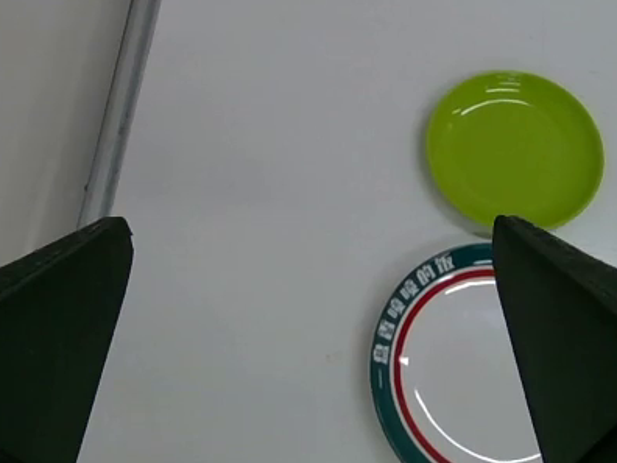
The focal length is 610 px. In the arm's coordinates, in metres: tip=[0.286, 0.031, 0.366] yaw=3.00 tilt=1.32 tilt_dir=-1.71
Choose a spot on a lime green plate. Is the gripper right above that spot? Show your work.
Lime green plate: pixel (514, 147)
Where the gripper would land: (333, 375)
Offset right in the image ≈ 0.160 m
Offset up in the image ≈ 0.186 m
Image right, in the arm's axes = (cos(yaw), sin(yaw)) = (cos(3.00), sin(3.00)) = (-0.990, 0.141)
Image up, in the arm's axes = (-sin(yaw), cos(yaw)) = (-0.141, -0.990)
Move = offset right × image right + offset up × image up = 0.160 × (-0.990, 0.141) + 0.186 × (-0.141, -0.990) = (-0.185, -0.162) m
Target = tip + move = (0.286, 0.031) + (-0.185, -0.162) = (0.101, -0.131) m
Distance to move = √((-0.185)² + (-0.162)²) = 0.246 m
Lined up (within 0.02 m)? 0.246 ≥ 0.02, so no
